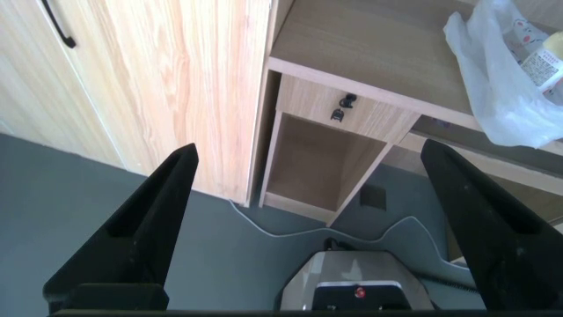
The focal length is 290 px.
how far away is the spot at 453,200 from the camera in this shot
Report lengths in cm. 11.3 centimeters
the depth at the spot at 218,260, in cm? 99.3 centimeters
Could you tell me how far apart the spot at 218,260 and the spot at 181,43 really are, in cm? 72.0 centimeters
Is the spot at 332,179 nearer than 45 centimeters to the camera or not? No
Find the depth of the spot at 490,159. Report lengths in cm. 62.3 centimeters
